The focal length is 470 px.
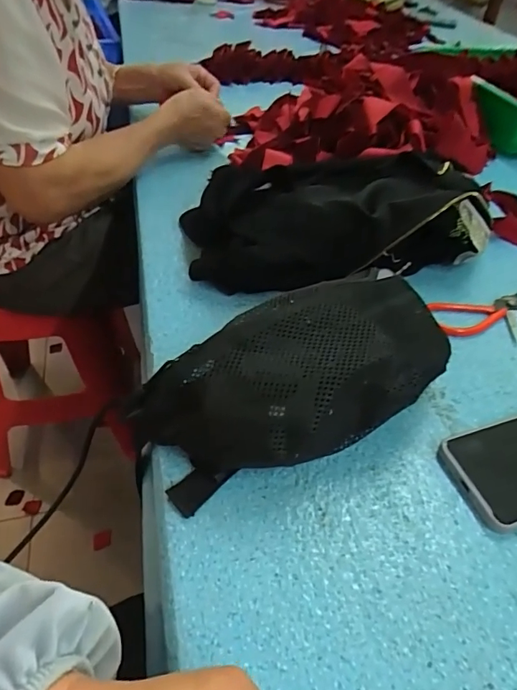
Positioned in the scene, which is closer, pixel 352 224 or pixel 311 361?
pixel 311 361

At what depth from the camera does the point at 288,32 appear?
134.5 centimetres

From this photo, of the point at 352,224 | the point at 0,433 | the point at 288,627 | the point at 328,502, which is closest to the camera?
the point at 288,627

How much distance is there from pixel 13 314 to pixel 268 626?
75.2 cm

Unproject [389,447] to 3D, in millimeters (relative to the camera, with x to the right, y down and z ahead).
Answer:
(106, 83, 381)

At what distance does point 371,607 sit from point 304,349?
172 mm

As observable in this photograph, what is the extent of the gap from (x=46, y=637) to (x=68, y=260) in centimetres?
66.4

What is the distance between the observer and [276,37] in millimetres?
1328

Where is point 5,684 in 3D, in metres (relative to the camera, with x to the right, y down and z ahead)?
(-0.105, 0.141, 0.196)

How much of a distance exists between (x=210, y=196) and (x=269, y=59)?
0.67m

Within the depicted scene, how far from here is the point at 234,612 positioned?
0.29 meters

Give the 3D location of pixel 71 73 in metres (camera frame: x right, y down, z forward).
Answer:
(-0.233, -0.338, 0.587)

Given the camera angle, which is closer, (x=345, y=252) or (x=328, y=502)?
(x=328, y=502)

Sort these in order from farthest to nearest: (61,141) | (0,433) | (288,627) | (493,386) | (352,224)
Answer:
(0,433)
(61,141)
(352,224)
(493,386)
(288,627)

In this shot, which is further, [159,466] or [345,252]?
[345,252]

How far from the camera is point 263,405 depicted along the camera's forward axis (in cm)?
31.8

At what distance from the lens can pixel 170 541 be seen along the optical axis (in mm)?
322

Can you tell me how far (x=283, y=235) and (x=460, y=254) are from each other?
0.660 ft

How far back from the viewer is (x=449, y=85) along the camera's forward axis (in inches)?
29.11

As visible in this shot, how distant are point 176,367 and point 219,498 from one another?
0.332 feet

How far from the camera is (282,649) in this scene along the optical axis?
0.28 m

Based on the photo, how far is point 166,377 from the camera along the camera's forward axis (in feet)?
1.16

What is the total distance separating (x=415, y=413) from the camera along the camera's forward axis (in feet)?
1.33
